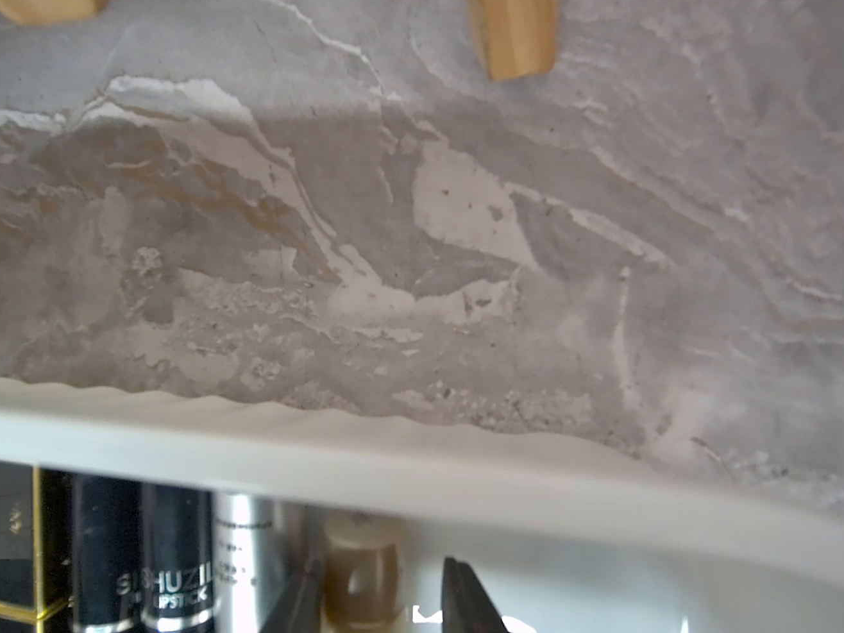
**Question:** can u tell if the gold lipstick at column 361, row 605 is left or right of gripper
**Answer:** left

